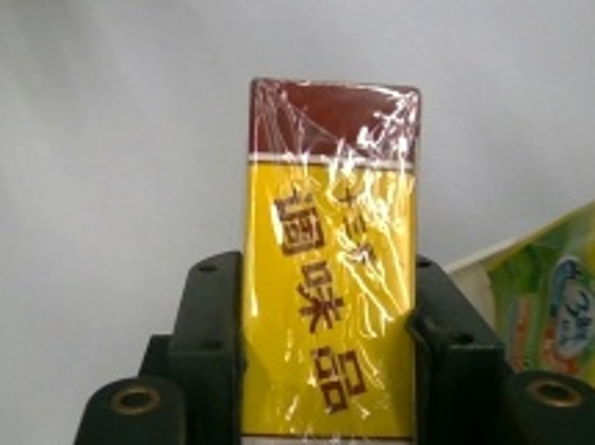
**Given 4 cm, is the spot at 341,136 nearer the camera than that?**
no

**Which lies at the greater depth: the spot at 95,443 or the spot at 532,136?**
I think the spot at 532,136.

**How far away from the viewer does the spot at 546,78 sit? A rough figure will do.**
Roughly 34 cm.

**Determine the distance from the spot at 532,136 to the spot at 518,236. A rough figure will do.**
approx 6 cm

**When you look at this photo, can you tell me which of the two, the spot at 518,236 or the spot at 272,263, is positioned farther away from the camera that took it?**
My answer is the spot at 518,236.

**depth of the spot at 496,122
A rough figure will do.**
Around 33 cm.

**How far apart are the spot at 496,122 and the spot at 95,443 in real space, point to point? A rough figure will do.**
They're about 30 cm apart.

